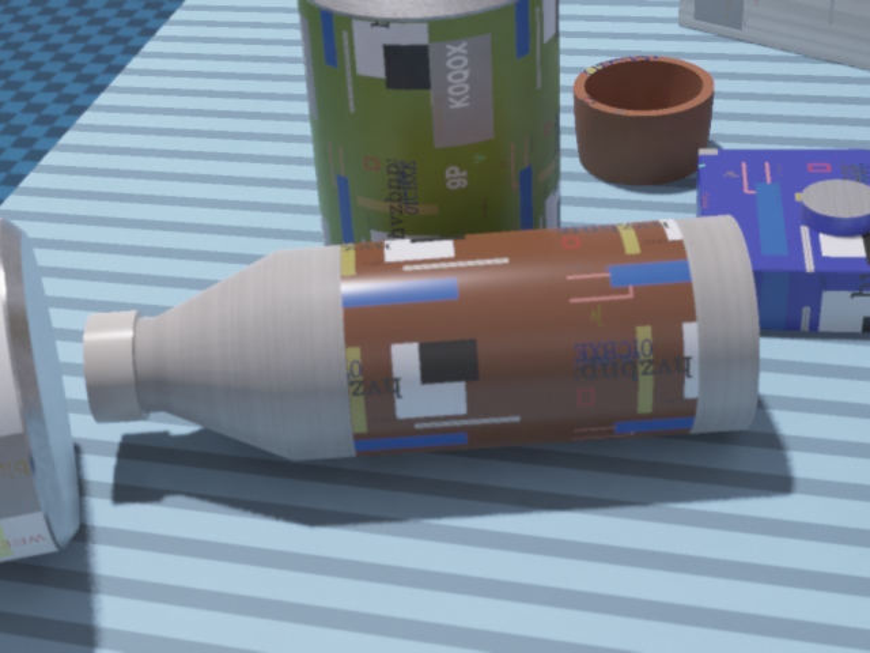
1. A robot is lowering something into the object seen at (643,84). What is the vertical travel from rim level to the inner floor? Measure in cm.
2
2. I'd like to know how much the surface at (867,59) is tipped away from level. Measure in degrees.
90
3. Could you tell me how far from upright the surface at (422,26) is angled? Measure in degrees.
1
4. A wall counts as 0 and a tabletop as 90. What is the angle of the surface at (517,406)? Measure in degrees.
2
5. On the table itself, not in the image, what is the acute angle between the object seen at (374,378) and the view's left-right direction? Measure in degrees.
3
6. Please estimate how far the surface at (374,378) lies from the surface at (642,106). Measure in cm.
22
